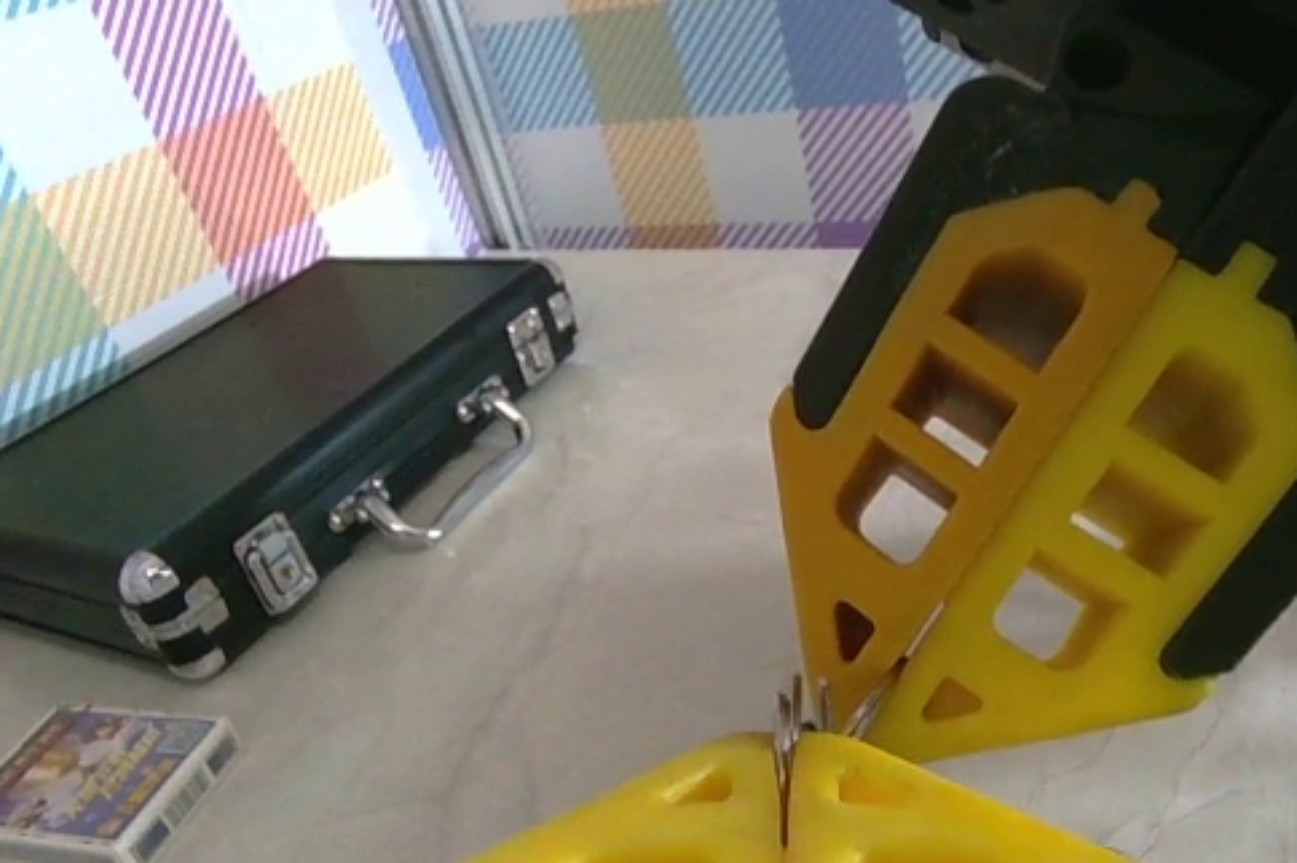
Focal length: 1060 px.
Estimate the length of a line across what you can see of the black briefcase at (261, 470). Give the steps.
Actual size ≈ 31.6 cm
Opposite edges: (13, 618), (566, 290)
Apparent size = √((566 - 13)² + (618 - 290)²) = 643 px
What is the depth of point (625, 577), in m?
0.456
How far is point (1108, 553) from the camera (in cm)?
10.3
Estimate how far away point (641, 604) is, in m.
0.439
